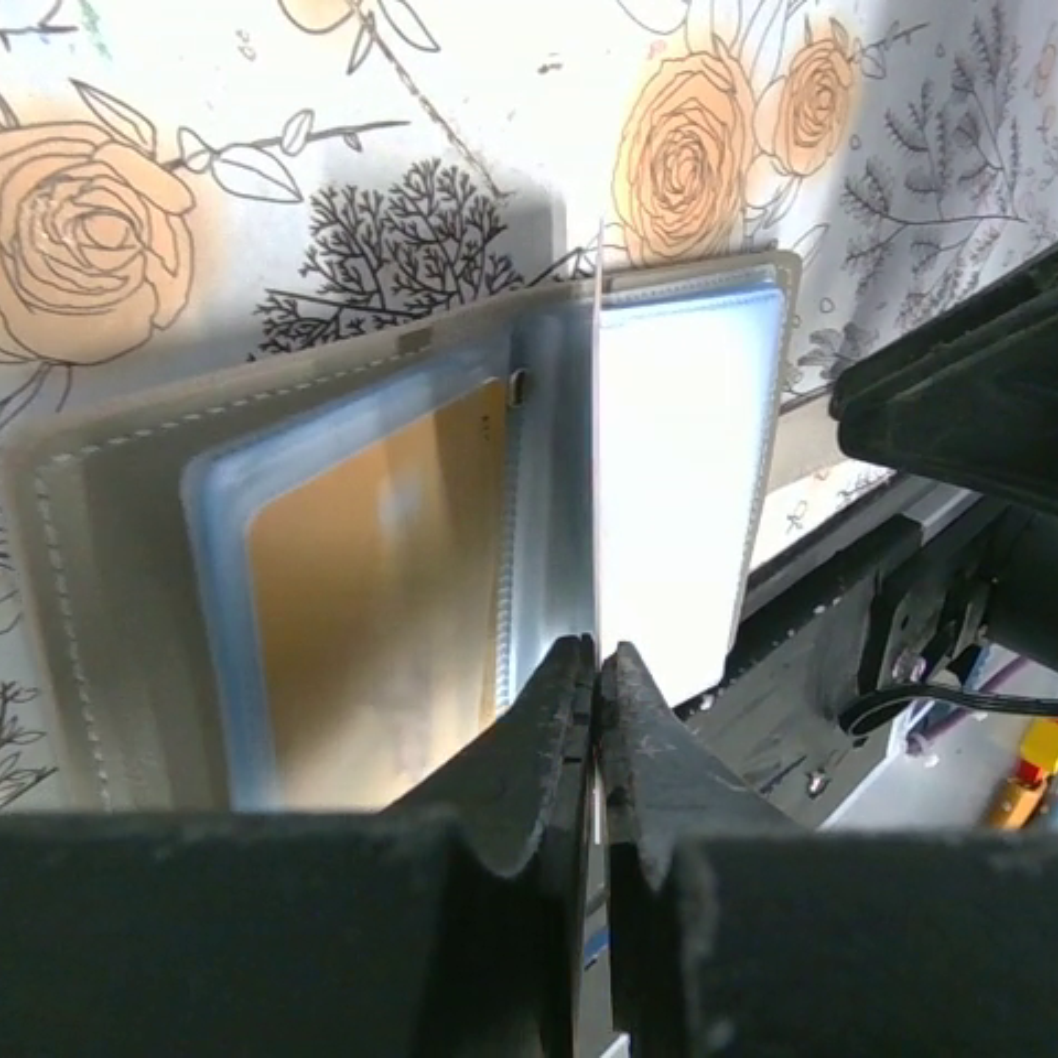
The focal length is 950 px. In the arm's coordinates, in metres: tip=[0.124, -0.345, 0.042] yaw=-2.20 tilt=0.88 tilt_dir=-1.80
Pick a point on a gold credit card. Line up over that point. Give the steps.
Gold credit card: pixel (371, 545)
Spot straight below the gripper: (483, 594)
Error right in the picture ≈ -0.022 m
Error up in the picture ≈ 0.021 m
Picture right, in the arm's axes = (cos(yaw), sin(yaw)) = (cos(-2.20), sin(-2.20)) = (-0.589, -0.808)
Picture up, in the arm's axes = (-sin(yaw), cos(yaw)) = (0.808, -0.589)
Move = error right × picture right + error up × picture up = -0.022 × (-0.589, -0.808) + 0.021 × (0.808, -0.589) = (0.030, 0.005) m
Target = tip + move = (0.124, -0.345) + (0.030, 0.005) = (0.154, -0.340) m
Distance to move = √(0.030² + 0.005²) = 0.030 m
Lined up before moving (within 0.02 m)? 0.030 ≥ 0.02, so no
